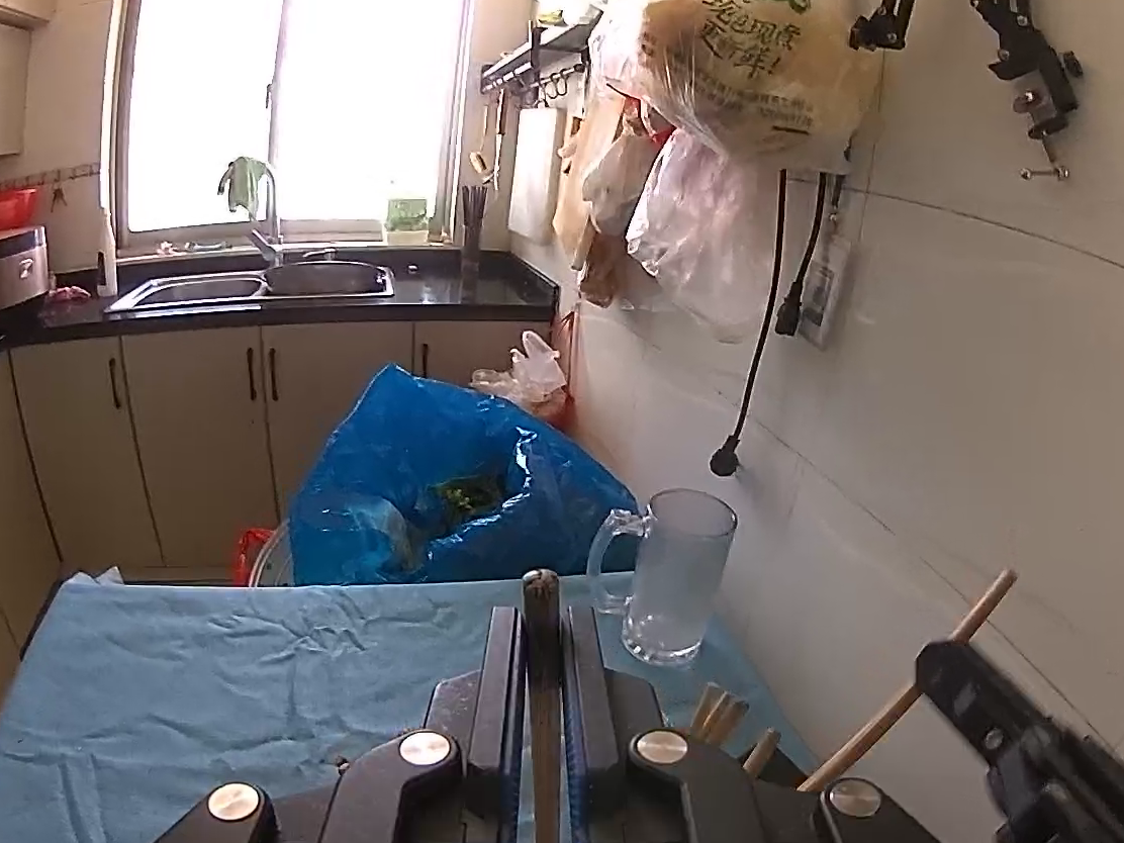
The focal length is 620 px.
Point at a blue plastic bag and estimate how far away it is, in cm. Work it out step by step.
Position in the image: (439, 497)
Endpoints: (305, 477), (606, 468)
Span in the image = √((606 − 305)² + (477 − 468)²) = 301 px
True span ≈ 41.3 cm
Depth = focal length × true span / span in the image = 620 × 41.3 / 301 = 85.1 cm
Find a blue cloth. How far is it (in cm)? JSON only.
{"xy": [196, 699], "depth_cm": 44.2}
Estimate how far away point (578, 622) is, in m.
0.121
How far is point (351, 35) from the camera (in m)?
1.551
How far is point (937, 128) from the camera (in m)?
0.407
